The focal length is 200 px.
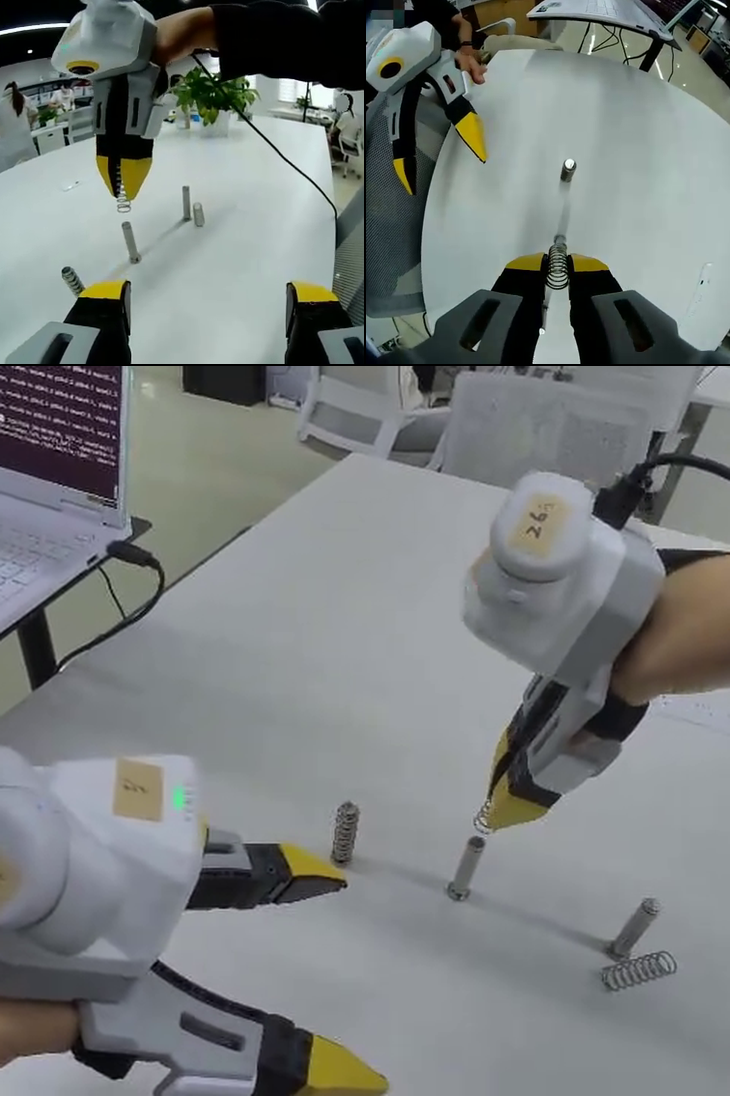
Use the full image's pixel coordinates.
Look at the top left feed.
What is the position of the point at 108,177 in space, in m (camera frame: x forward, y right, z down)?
(0.205, -0.077, -0.005)

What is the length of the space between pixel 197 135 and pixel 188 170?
470 mm

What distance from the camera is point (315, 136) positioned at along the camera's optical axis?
101.5 cm

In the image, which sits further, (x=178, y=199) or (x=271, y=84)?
(x=271, y=84)

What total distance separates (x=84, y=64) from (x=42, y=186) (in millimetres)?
522

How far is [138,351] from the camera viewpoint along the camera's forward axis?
138 mm

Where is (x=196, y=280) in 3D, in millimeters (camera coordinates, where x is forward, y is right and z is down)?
(219, 14, 115)

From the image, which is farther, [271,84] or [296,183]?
[271,84]

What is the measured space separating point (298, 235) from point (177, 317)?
216 millimetres

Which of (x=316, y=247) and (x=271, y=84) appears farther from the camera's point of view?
(x=271, y=84)

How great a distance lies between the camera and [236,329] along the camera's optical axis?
15.4cm

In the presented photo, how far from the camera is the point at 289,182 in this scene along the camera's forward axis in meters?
0.445

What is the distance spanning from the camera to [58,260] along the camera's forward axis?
250mm

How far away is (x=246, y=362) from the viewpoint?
0.392 ft

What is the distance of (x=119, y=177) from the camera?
0.212 meters

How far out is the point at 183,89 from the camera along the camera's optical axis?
2.874ft

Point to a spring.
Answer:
[121,205]

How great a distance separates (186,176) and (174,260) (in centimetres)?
28.1
